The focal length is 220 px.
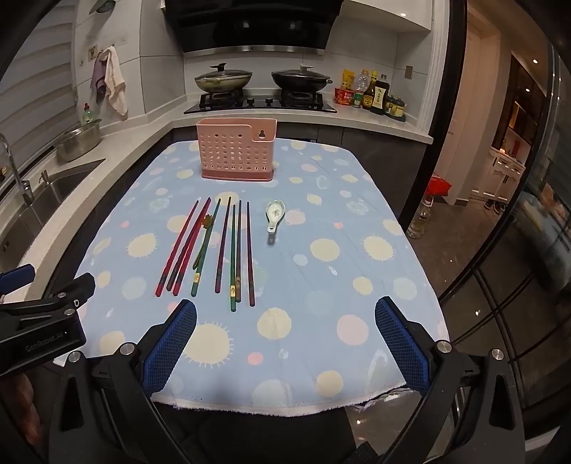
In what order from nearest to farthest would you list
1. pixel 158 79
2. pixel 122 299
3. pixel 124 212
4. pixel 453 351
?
pixel 453 351
pixel 122 299
pixel 124 212
pixel 158 79

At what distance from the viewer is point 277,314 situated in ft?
0.947

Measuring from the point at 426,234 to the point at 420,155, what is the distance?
81.9 centimetres

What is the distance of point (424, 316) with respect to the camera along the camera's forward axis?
292mm

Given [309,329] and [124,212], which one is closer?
[309,329]

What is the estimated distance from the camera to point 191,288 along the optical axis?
0.305m

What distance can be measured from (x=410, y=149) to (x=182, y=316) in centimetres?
126.1

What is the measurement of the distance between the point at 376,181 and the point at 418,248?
27.71 inches

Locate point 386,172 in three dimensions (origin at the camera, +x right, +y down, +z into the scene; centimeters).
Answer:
(54.6, -37.1, 108.9)

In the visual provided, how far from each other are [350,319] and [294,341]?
0.085m

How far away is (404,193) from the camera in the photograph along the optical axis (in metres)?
1.199

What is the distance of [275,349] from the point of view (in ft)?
0.826

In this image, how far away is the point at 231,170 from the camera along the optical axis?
513 mm

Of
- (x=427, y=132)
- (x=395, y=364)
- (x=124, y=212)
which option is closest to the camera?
(x=395, y=364)

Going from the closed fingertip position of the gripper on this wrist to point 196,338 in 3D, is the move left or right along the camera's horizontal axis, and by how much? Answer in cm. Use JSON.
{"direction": "left", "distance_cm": 11.9}

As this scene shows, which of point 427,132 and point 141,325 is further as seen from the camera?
point 427,132

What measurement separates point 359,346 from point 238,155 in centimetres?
45.7

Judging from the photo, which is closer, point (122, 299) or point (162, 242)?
point (122, 299)

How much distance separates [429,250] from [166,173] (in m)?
1.721

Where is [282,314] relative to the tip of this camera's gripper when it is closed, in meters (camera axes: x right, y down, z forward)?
(-0.007, 0.065, 0.160)

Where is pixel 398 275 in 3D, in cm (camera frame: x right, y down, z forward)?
(19.7, 6.2, 35.1)

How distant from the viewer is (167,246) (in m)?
0.358

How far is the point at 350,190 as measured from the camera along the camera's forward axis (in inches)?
20.87

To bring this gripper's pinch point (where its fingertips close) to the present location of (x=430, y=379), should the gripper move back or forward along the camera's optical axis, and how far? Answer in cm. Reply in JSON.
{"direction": "back", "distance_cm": 7.5}

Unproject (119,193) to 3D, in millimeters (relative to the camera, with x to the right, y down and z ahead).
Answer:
(-510, -141, 522)

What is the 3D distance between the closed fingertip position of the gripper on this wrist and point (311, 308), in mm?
182

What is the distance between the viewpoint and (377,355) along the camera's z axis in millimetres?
248
